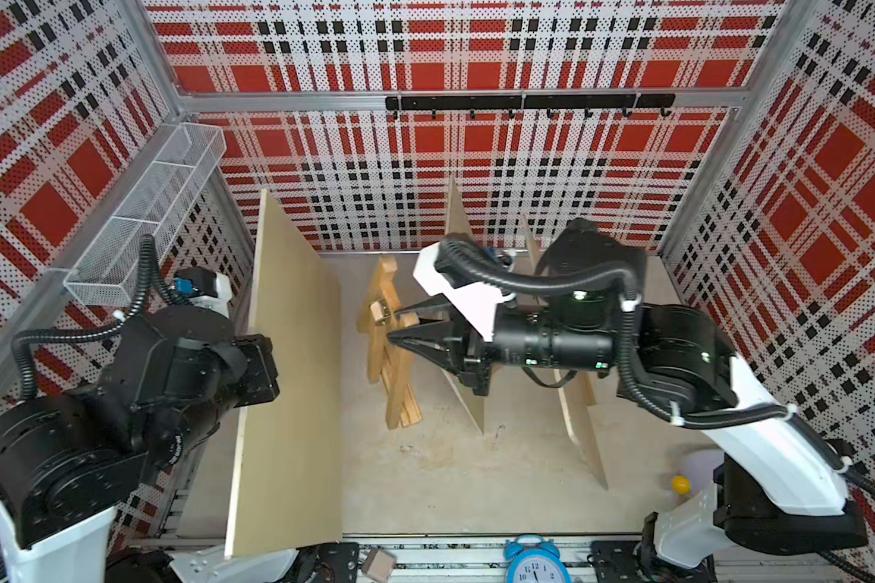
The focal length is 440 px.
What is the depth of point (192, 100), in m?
0.89
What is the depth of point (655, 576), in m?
0.65
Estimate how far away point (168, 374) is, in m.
0.32
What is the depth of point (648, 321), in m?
0.37
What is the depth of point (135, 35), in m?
0.80
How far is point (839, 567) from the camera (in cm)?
43.6
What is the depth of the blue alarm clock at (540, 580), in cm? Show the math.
Endpoints: (509, 582), (570, 578)
Physical size: about 10.1 cm
Size in the image = sqrt((570 - 509)^2 + (582 - 578)^2) = 61 px
Distance = focal length * physical size / size in the image = 440 * 10.1 / 61 = 72.9 cm
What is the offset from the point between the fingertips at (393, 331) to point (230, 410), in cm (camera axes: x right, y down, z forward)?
-15.8, 7.7, -1.2
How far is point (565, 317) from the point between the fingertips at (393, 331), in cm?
17.9
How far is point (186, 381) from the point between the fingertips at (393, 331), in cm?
18.3
